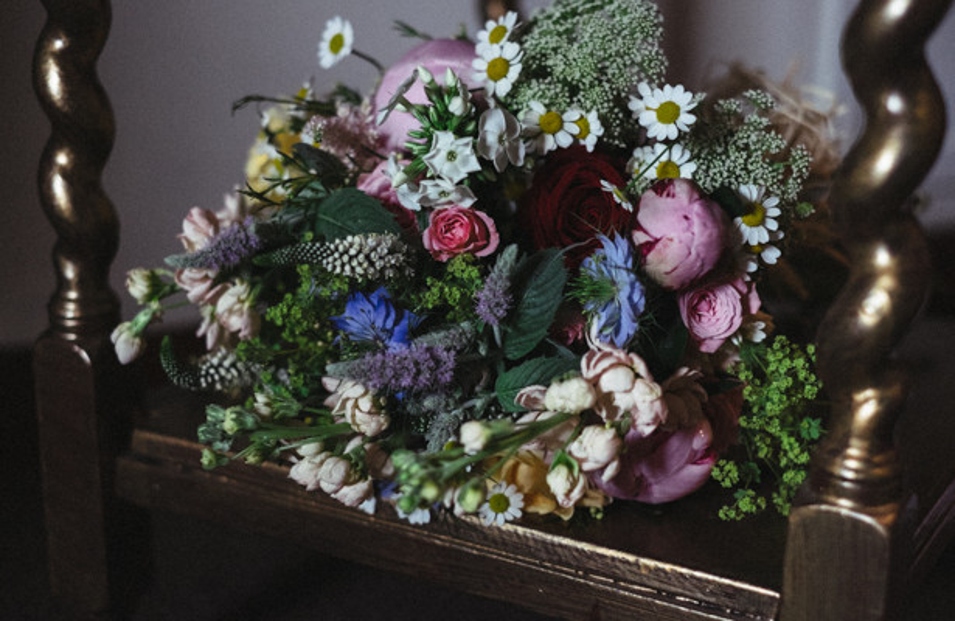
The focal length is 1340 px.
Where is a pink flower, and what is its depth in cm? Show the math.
Location: (662, 464)
Edges: (600, 488), (711, 440)
Span in the image = sqrt((711 - 600)**2 + (488 - 440)**2) = 121 px
Actual span ~ 6.5 cm
Distance from the camera = focal length * actual span / span in the image = 1340 * 6.5 / 121 = 72.0 cm
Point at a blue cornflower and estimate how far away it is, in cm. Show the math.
Location: (612, 291)
Edges: (607, 238), (617, 346)
Span in the image = sqrt((617 - 607)**2 + (346 - 238)**2) = 108 px
Actual span ~ 5.8 cm
Distance from the camera = focal length * actual span / span in the image = 1340 * 5.8 / 108 = 72.0 cm
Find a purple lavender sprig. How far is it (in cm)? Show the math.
Location: (401, 370)
Edges: (328, 371), (454, 367)
Span in the image = sqrt((454 - 328)**2 + (371 - 367)**2) = 126 px
Actual span ~ 6.6 cm
Distance from the camera = focal length * actual span / span in the image = 1340 * 6.6 / 126 = 70.2 cm
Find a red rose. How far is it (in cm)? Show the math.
Location: (573, 204)
Edges: (539, 249), (607, 156)
Span in the image = sqrt((607 - 539)**2 + (249 - 156)**2) = 115 px
Actual span ~ 6.4 cm
Distance from the camera = focal length * actual span / span in the image = 1340 * 6.4 / 115 = 74.6 cm
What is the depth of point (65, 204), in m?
0.822
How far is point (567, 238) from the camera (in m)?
0.739
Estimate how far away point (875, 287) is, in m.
0.610
